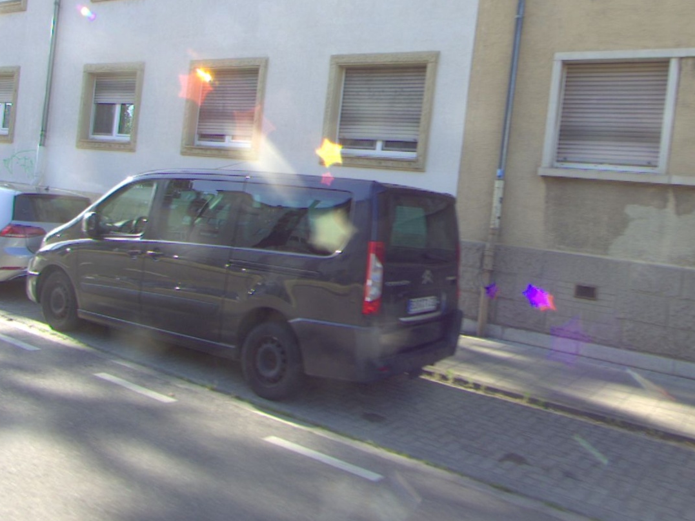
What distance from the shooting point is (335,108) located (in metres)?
10.6

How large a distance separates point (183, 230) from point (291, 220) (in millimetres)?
1321

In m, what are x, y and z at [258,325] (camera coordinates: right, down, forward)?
(-0.79, 0.56, 5.85)

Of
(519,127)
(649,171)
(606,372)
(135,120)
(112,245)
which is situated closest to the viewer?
(112,245)

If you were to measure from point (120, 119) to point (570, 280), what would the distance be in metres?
10.4

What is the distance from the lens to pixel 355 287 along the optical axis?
506cm

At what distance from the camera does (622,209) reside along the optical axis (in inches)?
309

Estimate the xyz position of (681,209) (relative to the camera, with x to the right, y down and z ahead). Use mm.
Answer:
(4072, -603, 7416)

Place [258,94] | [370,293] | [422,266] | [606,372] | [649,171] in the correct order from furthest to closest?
[258,94] > [649,171] > [606,372] > [422,266] > [370,293]

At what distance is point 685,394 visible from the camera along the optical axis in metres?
6.51

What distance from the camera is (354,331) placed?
5.03 m

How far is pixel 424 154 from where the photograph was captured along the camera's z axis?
374 inches

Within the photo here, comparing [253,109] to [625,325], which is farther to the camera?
[253,109]

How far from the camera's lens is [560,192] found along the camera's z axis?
8314 millimetres

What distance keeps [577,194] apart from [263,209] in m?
4.53

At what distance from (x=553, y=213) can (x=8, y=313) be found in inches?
274

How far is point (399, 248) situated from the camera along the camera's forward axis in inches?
205

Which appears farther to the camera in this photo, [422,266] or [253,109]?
[253,109]

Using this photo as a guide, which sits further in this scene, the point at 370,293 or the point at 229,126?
the point at 229,126

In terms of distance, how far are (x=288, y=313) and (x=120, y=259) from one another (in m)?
2.28

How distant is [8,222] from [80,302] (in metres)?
2.32

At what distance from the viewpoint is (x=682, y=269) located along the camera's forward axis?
7.38 meters

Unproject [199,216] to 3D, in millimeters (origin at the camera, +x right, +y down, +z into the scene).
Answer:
(-1381, -402, 6139)
